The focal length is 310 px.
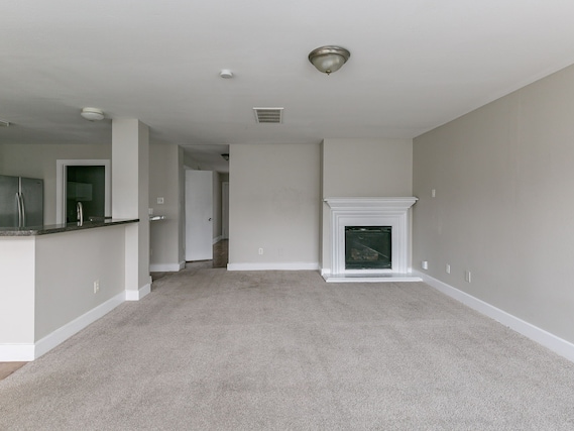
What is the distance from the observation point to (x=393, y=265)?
5.22 m

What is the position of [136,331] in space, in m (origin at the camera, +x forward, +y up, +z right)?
(2.82, -1.07, -1.39)

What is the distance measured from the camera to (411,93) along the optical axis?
310 cm

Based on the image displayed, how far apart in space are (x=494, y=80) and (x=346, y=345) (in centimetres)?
261

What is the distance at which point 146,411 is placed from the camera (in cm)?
171

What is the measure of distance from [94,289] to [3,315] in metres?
0.87

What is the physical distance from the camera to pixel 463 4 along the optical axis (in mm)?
1745

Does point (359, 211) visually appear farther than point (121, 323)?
Yes

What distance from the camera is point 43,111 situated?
3.49 meters

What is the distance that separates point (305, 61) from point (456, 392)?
2466 millimetres

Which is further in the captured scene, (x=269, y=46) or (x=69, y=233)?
(x=69, y=233)

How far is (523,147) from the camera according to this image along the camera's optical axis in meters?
2.95

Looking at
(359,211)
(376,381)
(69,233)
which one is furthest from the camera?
(359,211)

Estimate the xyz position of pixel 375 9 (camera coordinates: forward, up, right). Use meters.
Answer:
(1.77, 1.15, 0.49)

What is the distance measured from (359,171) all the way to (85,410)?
15.1ft

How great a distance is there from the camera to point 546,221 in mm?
2713

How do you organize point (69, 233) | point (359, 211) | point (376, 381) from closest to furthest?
point (376, 381) → point (69, 233) → point (359, 211)

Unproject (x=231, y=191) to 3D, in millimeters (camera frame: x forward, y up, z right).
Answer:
(5510, 429, -994)

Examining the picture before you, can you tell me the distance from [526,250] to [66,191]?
6.70 meters

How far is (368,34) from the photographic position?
203 centimetres

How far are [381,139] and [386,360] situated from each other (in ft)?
12.4

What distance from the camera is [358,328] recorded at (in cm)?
296

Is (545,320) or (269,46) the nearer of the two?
(269,46)
